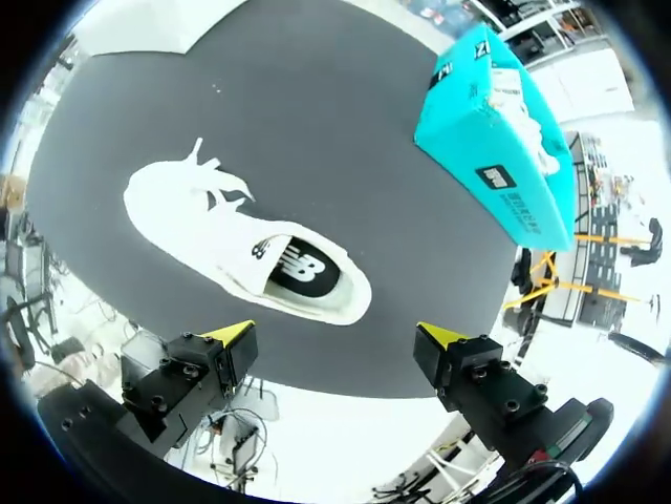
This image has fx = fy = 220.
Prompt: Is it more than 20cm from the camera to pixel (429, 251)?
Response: yes

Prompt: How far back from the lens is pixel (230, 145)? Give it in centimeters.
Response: 23.2cm from the camera.

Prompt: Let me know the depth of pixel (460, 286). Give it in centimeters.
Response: 35.7cm, roughly.

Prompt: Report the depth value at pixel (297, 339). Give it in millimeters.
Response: 278mm from the camera.

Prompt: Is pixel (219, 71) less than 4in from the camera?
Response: no

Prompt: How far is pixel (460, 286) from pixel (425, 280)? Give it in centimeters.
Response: Just about 9.3cm.

